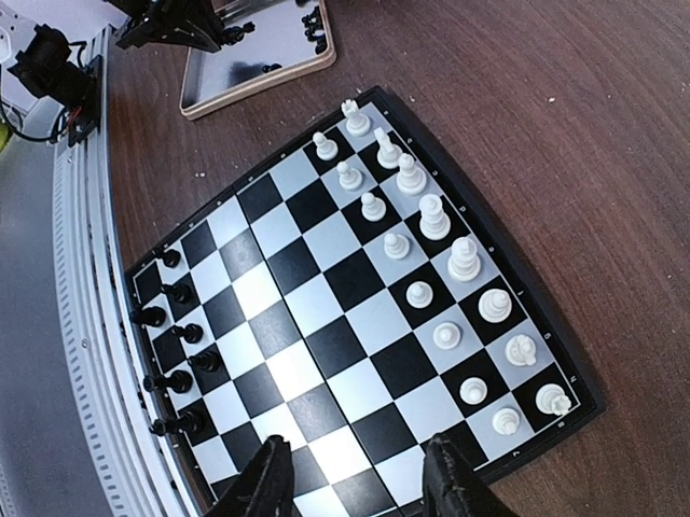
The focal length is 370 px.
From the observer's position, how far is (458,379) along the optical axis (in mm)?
200

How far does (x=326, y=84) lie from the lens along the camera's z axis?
30.1 centimetres

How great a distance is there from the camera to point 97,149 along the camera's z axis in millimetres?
392

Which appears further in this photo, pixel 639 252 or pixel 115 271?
pixel 115 271

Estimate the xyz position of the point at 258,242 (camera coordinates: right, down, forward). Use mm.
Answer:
(-67, -9, 261)

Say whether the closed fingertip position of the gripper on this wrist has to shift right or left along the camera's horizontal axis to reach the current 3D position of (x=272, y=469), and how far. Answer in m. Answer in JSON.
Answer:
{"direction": "left", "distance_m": 0.020}

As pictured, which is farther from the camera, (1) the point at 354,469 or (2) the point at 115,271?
(2) the point at 115,271

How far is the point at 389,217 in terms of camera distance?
9.34 inches

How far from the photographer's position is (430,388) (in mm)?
204

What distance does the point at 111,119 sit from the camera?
15.86 inches

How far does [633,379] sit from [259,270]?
270 millimetres

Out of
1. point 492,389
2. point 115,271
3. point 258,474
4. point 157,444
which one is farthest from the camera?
point 115,271

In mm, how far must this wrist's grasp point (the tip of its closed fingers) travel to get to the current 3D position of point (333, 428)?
134

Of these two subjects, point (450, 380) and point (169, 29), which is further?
point (169, 29)

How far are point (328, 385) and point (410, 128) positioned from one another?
0.600ft

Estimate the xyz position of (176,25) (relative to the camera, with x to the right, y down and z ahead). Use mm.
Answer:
(-153, -203, 253)

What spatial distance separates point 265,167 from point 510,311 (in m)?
0.205

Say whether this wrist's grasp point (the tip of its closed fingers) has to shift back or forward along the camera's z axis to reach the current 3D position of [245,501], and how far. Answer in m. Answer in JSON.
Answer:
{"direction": "back", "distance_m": 0.032}

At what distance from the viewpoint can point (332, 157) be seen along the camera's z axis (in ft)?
0.855

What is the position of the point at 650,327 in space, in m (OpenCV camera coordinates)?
(0.200, 0.048, 0.184)

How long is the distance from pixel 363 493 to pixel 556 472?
12.6cm

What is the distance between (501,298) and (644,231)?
0.126 metres

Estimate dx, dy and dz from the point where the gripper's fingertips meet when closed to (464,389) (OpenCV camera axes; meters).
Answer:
(0.064, 0.023, 0.103)

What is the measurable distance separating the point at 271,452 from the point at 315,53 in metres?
0.340

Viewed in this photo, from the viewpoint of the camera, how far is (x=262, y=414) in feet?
0.749

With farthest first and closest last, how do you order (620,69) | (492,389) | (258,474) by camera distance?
(620,69)
(492,389)
(258,474)

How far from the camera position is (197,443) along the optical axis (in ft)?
0.776
